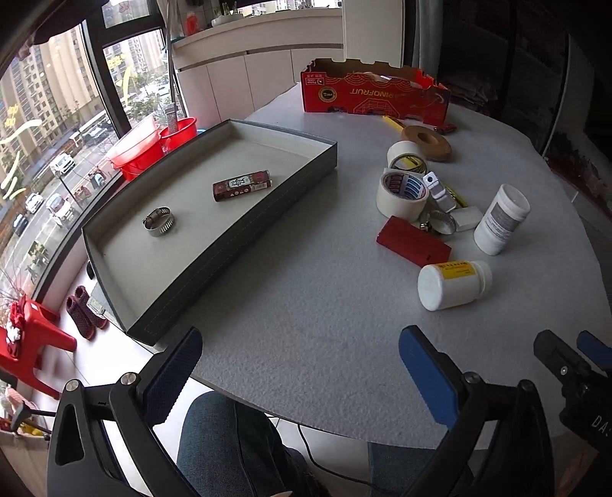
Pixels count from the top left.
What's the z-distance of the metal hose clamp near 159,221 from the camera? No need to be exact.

~24 centimetres.

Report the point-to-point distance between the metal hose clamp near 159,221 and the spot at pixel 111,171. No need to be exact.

~148 centimetres.

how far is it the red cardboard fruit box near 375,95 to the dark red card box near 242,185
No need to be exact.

~32 centimetres.

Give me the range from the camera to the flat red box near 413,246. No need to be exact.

~19 centimetres.

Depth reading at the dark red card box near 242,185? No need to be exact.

~24 centimetres.

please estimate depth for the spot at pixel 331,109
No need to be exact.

~39 centimetres.

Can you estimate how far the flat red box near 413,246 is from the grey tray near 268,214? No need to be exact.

~13 centimetres.

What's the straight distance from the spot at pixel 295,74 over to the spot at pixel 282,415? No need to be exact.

~140 centimetres.

